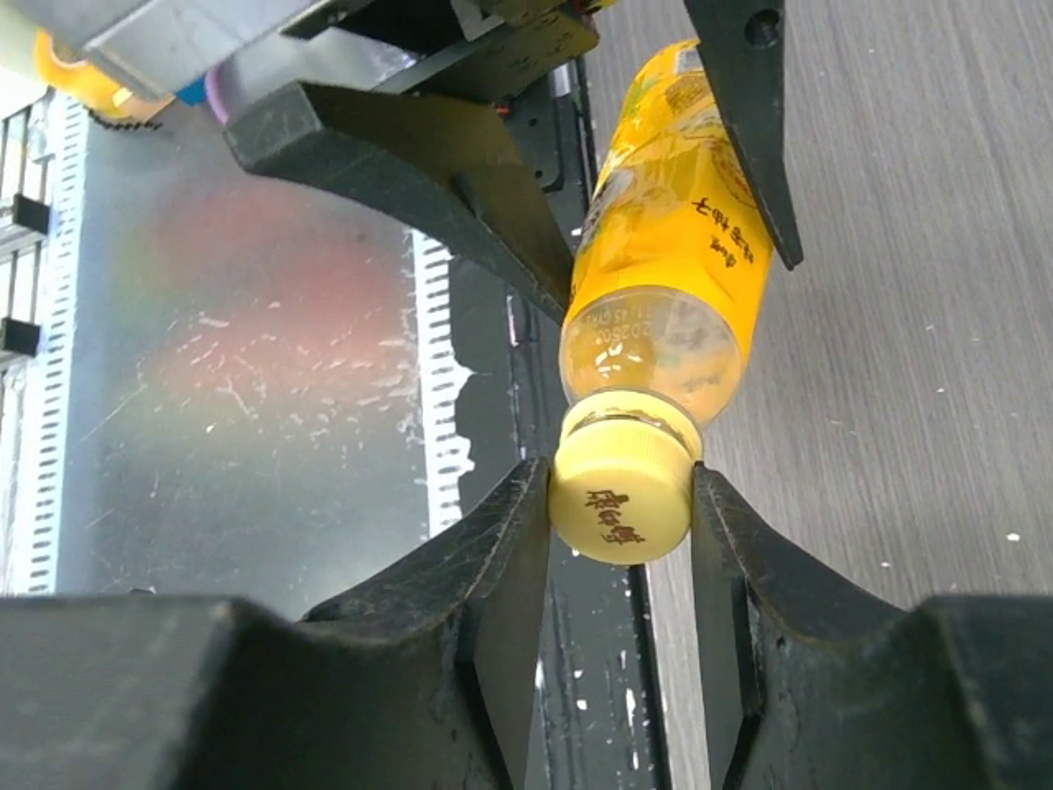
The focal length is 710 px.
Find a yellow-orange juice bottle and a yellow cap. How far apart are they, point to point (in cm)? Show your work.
Yellow-orange juice bottle: at (675, 254), depth ≈ 17.5 cm
Yellow cap: at (627, 456), depth ≈ 13.7 cm
Gap in the image plane ≈ 4.8 cm
Depth gap = 17.5 - 13.7 = 3.8 cm
Straight-line distance = √(gap in the image plane² + depth gap²) = √(4.8² + 3.8²) = 6.1 cm
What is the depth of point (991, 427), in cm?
36.0
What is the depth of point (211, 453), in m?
0.518
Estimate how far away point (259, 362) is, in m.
0.520
